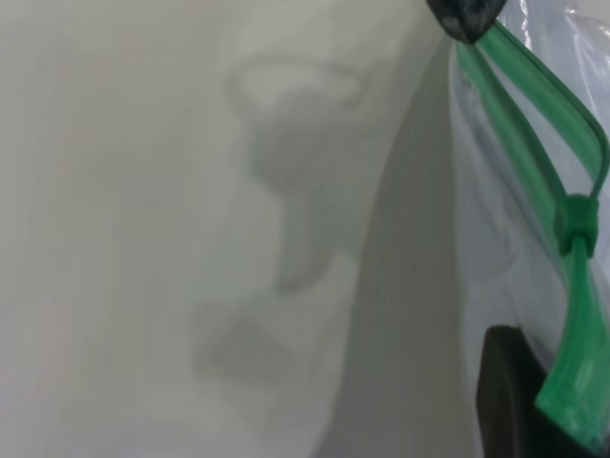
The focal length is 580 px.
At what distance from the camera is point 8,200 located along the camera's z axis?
408 millimetres

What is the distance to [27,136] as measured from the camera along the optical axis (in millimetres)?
419

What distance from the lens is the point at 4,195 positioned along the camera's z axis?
40.9 cm
